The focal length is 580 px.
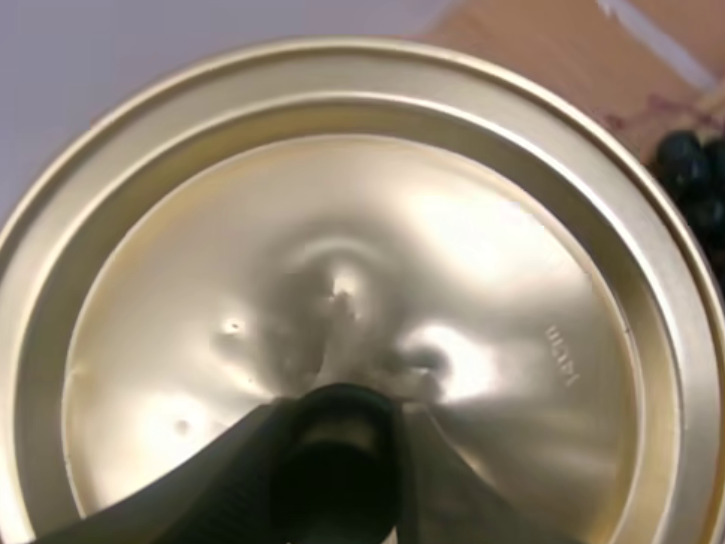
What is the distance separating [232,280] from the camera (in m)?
0.163

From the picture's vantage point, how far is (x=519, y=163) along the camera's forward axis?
0.499ft

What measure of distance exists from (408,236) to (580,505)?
0.280ft

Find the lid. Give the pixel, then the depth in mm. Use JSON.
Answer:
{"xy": [520, 284], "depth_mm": 154}

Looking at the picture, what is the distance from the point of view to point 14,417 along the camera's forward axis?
16.0cm

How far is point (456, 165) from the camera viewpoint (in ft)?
0.517

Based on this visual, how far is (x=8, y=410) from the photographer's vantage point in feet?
0.522

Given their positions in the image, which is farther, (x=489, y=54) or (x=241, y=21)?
(x=241, y=21)

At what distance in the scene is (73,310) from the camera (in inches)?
6.58

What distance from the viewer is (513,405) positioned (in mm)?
152

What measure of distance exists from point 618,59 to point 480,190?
0.762 ft

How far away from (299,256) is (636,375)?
0.315 ft

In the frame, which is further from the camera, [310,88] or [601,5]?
[601,5]

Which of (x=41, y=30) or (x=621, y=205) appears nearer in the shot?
(x=621, y=205)

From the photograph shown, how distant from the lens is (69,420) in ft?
0.549

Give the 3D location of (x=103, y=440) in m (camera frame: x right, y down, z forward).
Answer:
(-0.072, 0.047, 0.165)

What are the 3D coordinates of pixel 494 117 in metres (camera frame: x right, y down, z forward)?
(0.034, -0.040, 0.150)

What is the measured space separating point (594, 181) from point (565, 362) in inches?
1.90
